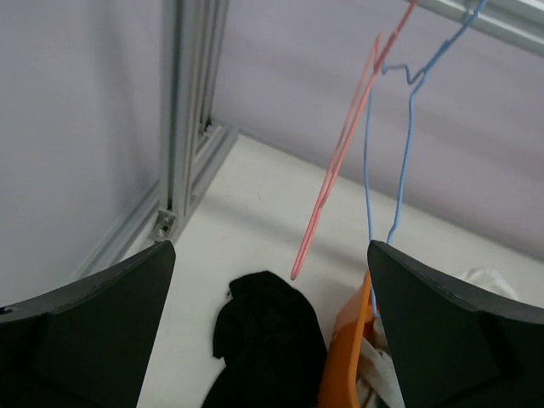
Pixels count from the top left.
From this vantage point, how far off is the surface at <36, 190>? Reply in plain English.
The surface at <36, 190> lies at roughly 39.9 centimeters from the camera.
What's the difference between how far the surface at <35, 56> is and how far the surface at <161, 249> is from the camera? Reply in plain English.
The distance from the camera to the surface at <35, 56> exceeds that to the surface at <161, 249> by 18.6 centimeters.
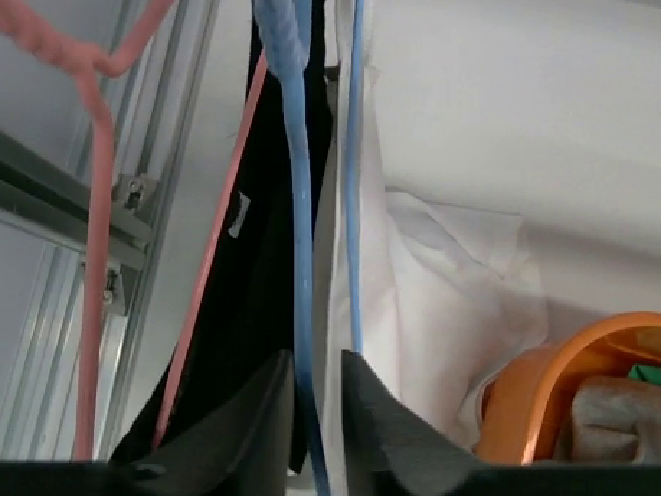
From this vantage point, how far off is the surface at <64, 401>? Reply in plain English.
The surface at <64, 401> lies at roughly 49.9 centimeters from the camera.
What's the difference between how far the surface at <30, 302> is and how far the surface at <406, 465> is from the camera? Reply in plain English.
The distance from the camera to the surface at <30, 302> exceeds that to the surface at <406, 465> by 46.9 centimeters.
